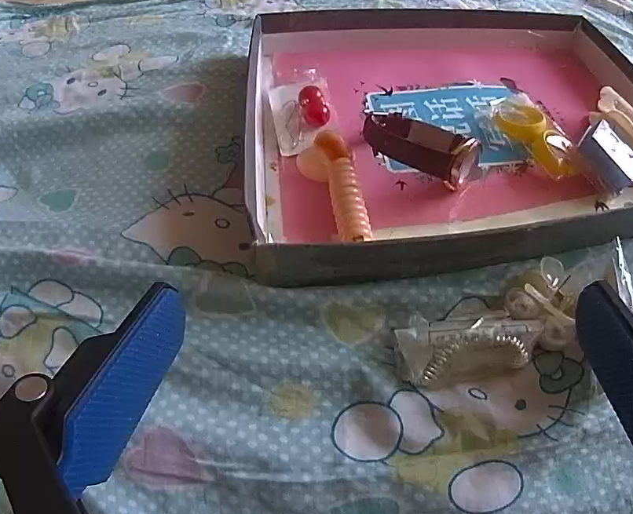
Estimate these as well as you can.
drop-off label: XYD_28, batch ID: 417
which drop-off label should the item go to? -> It should go to XYD_28.
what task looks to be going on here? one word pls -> Sorting
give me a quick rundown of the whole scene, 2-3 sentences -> A shallow open box with a pink bottom sits on light blue cartoon-cat fabric, holding several small items such as a dark-strapped watch and a yellow one in clear plastic. More small items in clear wrappers lie on the fabric in front of the box. Two blue-padded gripper fingers show at the left and right edges.
Along the viewing direction, how far away is the small blue box located at 610,155? -> In camera coordinates, the small blue box located at 610,155 has a depth of 25.2 cm.
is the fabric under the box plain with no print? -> No, it's printed with cartoon cats, hearts and dots.
how far away is the brown watch located at 426,147 from the camera in this shot -> In this image, the depth of the brown watch located at 426,147 is roughly 25.9 cm.
